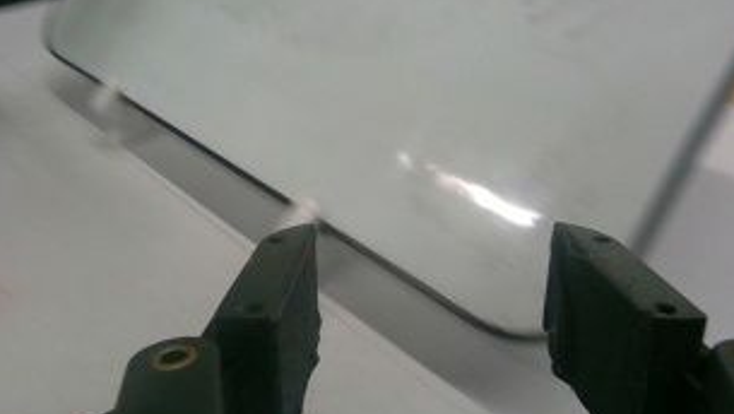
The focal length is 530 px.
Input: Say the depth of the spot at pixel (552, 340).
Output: around 3.8 in
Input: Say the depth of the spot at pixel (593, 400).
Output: around 3.2 in
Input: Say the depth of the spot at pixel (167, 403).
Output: around 2.4 in
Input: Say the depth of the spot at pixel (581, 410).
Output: around 6.8 in
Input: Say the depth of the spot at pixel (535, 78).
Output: around 7.2 in
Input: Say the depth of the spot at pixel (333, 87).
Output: around 9.0 in
